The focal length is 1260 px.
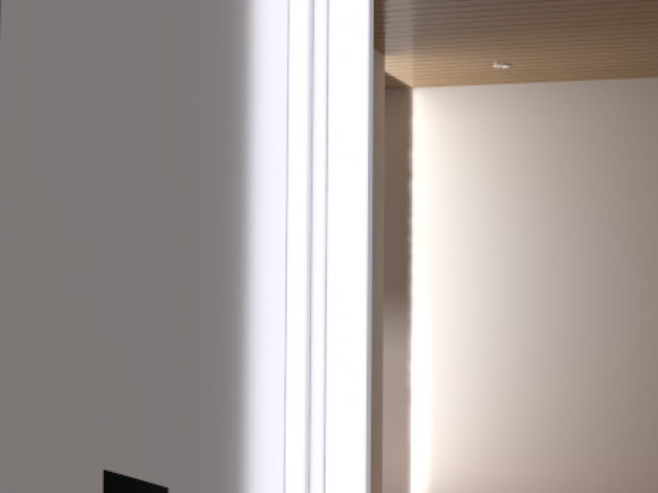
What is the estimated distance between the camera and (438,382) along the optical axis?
26.9 ft

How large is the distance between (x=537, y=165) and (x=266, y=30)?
6.43 meters

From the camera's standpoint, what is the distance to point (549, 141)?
8.02 meters

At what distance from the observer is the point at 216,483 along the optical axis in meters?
1.77

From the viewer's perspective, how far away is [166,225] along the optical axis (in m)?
1.81

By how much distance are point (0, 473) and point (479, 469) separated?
648cm

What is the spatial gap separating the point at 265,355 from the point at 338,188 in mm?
256

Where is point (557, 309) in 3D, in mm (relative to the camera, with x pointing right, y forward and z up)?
(1443, 7978, -394)

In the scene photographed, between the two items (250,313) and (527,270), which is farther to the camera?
(527,270)

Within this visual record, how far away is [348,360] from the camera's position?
1752mm

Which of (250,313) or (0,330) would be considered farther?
(0,330)

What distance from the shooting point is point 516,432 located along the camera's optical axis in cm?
803

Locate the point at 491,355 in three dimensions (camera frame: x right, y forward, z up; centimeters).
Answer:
(104, 810, -70)

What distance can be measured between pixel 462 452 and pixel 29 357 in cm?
650

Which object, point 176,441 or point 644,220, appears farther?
point 644,220

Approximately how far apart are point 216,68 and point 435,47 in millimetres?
5191

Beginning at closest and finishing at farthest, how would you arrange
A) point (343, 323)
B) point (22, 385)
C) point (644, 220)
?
point (343, 323)
point (22, 385)
point (644, 220)

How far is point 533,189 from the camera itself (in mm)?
8043

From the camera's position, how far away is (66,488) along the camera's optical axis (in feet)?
6.07

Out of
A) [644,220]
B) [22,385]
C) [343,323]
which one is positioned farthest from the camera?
[644,220]

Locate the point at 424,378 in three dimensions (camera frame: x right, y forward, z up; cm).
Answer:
(62, 823, -86)

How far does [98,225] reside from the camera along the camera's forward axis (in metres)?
1.84

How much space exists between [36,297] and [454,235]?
254 inches
